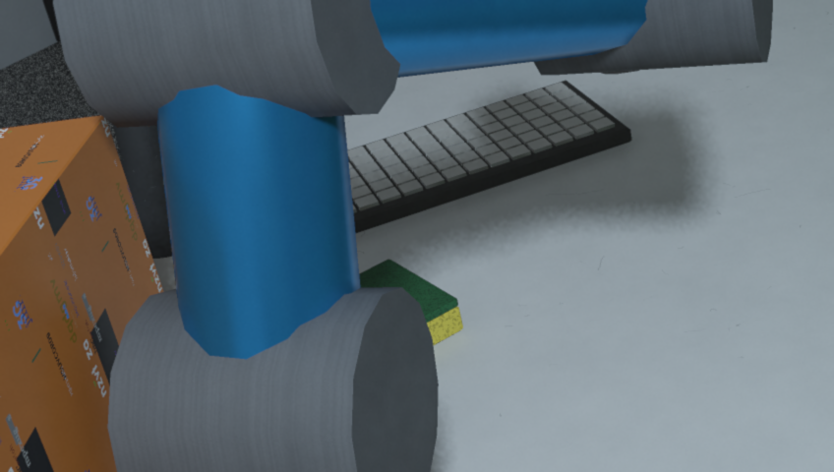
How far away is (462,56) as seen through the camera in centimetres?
57.0

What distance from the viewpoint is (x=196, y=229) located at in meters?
0.52

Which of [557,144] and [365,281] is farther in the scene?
[557,144]

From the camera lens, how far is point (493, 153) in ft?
3.76

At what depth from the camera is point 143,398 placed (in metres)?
0.53

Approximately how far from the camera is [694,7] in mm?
600

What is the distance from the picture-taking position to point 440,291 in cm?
95.2

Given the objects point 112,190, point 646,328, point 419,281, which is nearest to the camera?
point 112,190

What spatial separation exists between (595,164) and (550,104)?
10.0 cm

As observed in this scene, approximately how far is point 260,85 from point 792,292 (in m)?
0.52

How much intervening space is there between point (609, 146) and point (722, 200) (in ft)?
0.45

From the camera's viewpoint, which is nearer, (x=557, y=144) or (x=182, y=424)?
(x=182, y=424)

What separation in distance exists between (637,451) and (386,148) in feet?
1.52

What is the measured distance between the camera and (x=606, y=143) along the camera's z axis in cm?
114.2

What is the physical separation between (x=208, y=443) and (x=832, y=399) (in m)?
0.43

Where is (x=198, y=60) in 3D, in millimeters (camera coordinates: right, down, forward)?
(-79, -63, 499)

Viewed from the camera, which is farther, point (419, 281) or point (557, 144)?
point (557, 144)

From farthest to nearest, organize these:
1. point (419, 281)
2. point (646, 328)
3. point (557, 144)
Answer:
1. point (557, 144)
2. point (419, 281)
3. point (646, 328)

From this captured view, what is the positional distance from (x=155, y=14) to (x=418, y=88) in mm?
849

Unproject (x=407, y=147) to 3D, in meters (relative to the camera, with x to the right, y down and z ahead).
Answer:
(-0.008, -0.075, 1.185)

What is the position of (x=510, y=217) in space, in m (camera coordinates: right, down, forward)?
(0.073, -0.014, 1.078)

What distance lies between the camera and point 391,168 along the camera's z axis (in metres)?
1.16

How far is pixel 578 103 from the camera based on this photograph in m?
1.20
